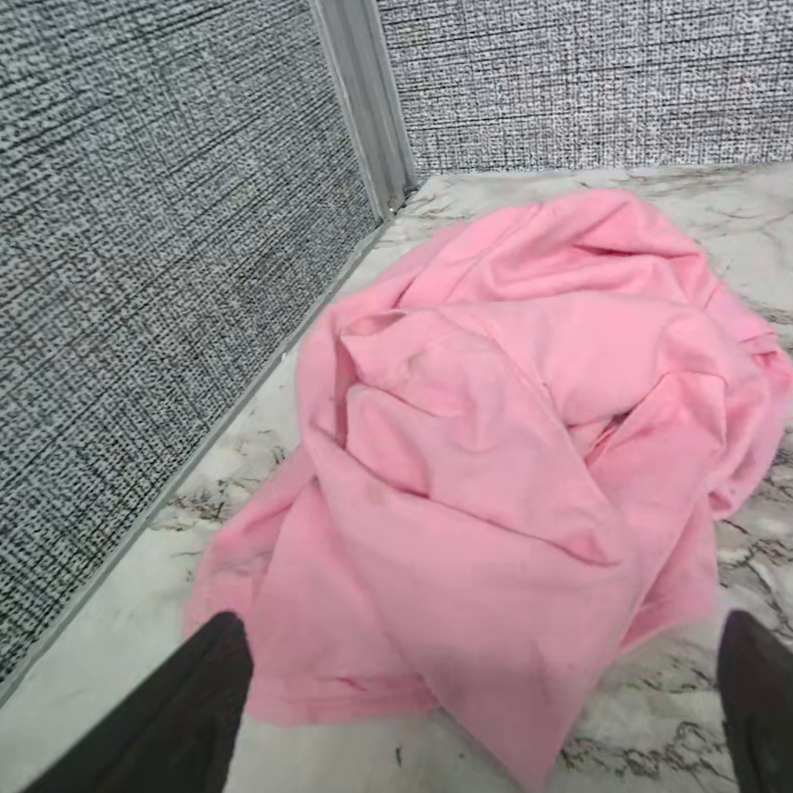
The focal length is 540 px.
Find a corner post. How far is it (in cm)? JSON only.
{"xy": [342, 53], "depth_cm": 48.0}
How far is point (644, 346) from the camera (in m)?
0.216
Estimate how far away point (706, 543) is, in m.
0.193
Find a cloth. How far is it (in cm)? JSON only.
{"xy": [498, 425], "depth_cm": 18.3}
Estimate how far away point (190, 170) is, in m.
0.355
